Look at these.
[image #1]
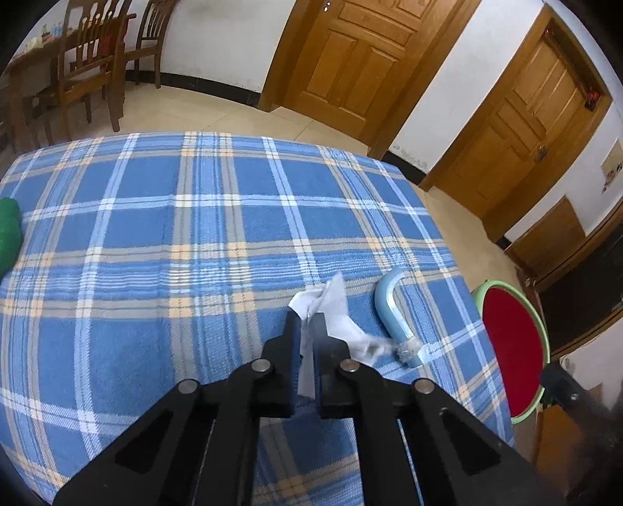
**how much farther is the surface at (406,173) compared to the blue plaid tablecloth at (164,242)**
143 cm

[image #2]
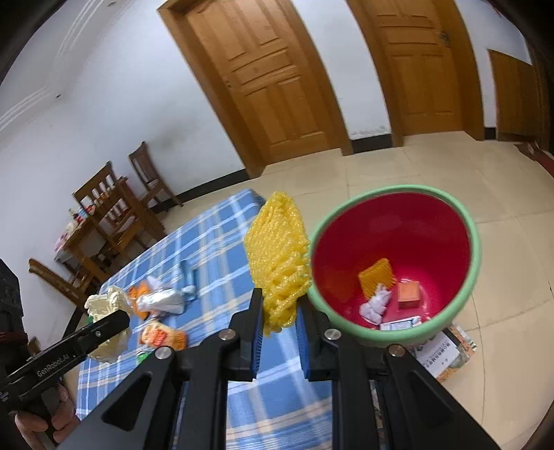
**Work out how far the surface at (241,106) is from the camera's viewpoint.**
165 cm

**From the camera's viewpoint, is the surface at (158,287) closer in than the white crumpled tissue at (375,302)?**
Yes

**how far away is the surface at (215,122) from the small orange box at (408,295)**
188 cm

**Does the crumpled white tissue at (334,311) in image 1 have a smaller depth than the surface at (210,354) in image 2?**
No

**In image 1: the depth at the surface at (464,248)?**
141 cm

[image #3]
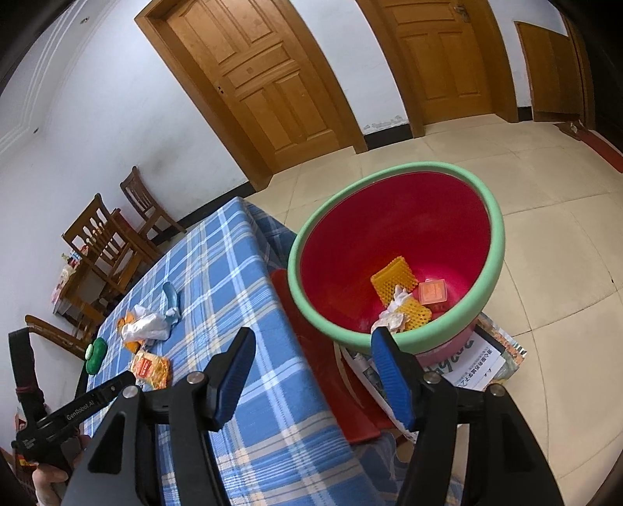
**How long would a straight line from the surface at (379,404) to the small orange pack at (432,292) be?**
21 cm

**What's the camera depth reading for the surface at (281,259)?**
55 cm

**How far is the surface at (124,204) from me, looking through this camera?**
201 cm

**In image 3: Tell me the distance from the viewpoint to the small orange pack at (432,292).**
38 cm

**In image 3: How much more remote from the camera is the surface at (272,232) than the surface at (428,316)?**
16 cm

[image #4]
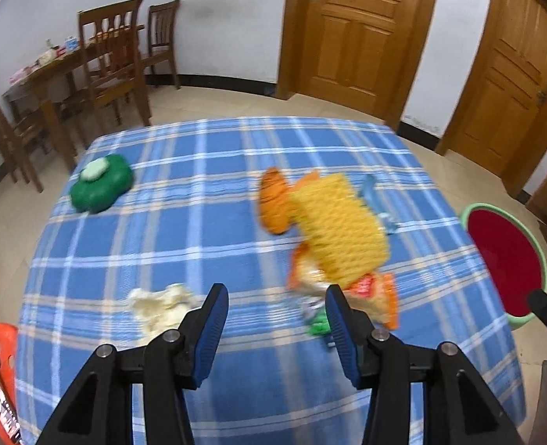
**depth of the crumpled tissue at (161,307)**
14 cm

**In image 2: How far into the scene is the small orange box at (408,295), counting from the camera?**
36 cm

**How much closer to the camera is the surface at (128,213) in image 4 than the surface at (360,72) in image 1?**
104 cm

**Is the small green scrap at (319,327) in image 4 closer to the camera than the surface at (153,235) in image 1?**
No

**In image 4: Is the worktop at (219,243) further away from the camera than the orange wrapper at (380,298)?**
Yes

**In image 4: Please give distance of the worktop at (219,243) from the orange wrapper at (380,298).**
15 cm

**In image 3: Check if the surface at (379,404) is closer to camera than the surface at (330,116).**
Yes

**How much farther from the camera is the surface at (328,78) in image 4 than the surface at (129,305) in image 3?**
124 cm

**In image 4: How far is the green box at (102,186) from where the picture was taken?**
23 cm

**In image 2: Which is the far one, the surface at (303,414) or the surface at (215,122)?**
The surface at (215,122)

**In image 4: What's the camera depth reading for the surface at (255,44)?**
147 cm

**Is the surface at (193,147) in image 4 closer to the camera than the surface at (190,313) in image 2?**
No

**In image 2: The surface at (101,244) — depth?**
204 cm

